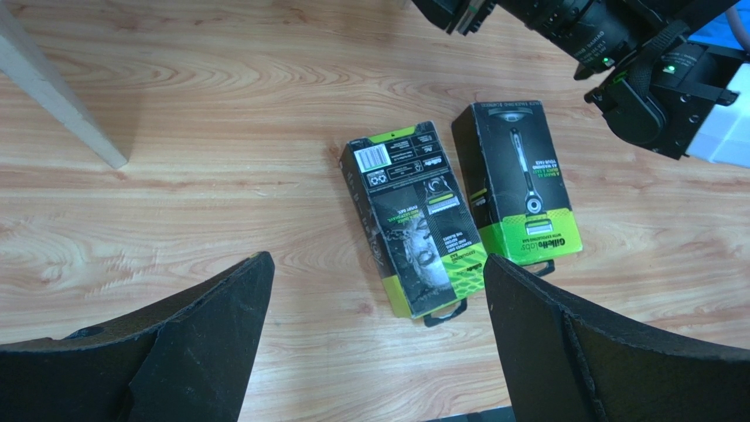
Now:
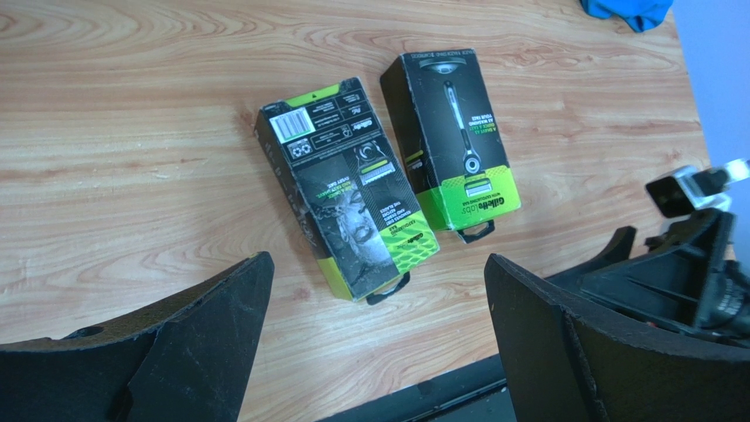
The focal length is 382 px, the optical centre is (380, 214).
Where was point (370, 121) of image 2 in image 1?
[440, 159]
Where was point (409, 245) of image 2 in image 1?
[468, 273]
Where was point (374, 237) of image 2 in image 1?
[436, 261]
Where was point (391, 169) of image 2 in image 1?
[456, 202]
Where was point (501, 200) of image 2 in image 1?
[562, 241]
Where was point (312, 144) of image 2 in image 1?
[387, 175]
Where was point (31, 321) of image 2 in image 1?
[153, 299]
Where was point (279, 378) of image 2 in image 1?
[337, 383]
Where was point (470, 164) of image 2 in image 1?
[531, 204]
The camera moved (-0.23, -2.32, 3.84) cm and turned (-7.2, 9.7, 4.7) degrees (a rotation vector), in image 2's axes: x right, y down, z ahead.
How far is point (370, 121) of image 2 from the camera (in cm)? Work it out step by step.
In image 1: (440, 159)
Lens distortion: small
With the camera's turn undone = (440, 159) rotated by (7.2, -9.7, -4.7) degrees = (369, 107)
Parallax in y = 107 − 121 = -14 px
Pixels from centre = 107 − 214 = -107 px
Depth = (focal length × move down − pixels from centre × move ahead) ÷ parallax = (382 × (-2.32) − (-107) × 3.84) ÷ (-14) = (-886.24 − (-410.88)) ÷ (-14) = -475.36 ÷ (-14) = 34.0 cm
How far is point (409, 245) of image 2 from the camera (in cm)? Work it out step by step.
In image 1: (468, 273)
Lens distortion: small
With the camera's turn undone = (468, 273) rotated by (7.2, -9.7, -4.7) degrees = (404, 219)
Parallax in y = 219 − 245 = -26 px
Pixels from centre = 219 − 214 = 5 px
Depth = (focal length × move down − pixels from centre × move ahead) ÷ parallax = (382 × (-2.32) − 5 × 3.84) ÷ (-26) = (-886.24 − 19.2) ÷ (-26) = -905.44 ÷ (-26) = 34.8 cm
